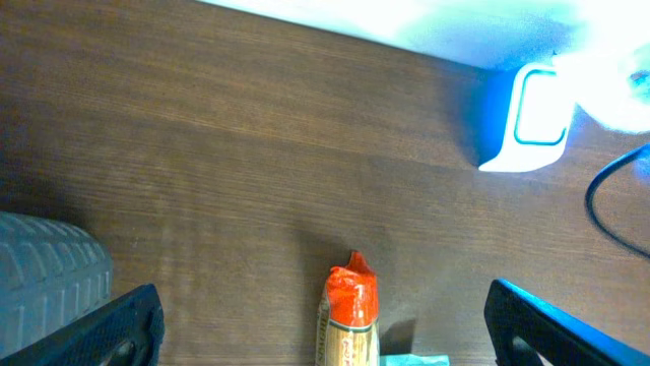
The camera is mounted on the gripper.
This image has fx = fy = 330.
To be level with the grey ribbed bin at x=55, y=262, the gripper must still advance 11.1 cm.
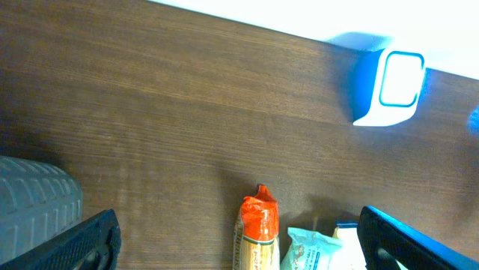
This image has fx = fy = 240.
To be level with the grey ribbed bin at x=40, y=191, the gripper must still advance 11.3 cm.
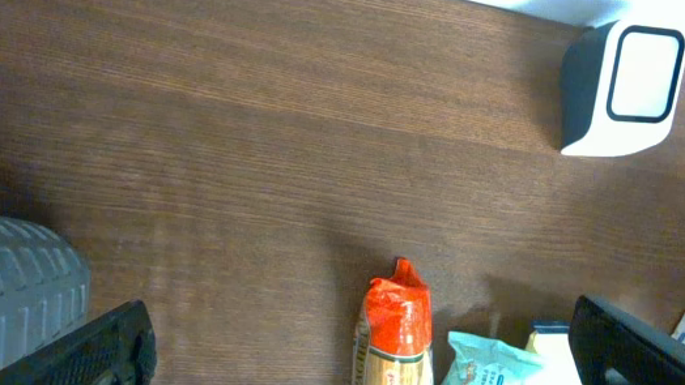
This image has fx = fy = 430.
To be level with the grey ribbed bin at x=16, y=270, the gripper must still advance 11.3 cm.
